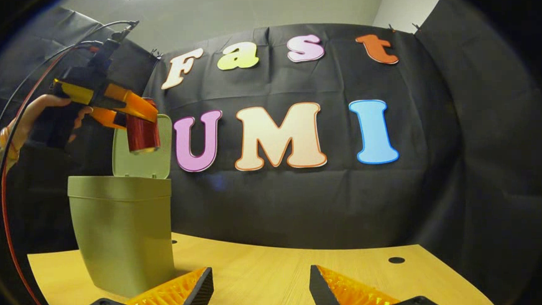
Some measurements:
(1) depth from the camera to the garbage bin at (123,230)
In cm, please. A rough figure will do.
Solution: 25 cm
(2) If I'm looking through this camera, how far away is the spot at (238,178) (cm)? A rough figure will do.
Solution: 84 cm
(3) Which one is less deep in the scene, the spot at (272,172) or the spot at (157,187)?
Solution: the spot at (157,187)
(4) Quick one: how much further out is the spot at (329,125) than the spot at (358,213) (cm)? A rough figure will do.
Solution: 11 cm
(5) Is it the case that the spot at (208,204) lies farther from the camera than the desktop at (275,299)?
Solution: yes
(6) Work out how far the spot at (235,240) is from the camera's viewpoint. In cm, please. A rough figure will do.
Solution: 80 cm
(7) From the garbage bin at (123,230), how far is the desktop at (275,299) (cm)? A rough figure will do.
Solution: 36 cm
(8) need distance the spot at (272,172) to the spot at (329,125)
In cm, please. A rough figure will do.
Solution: 32 cm
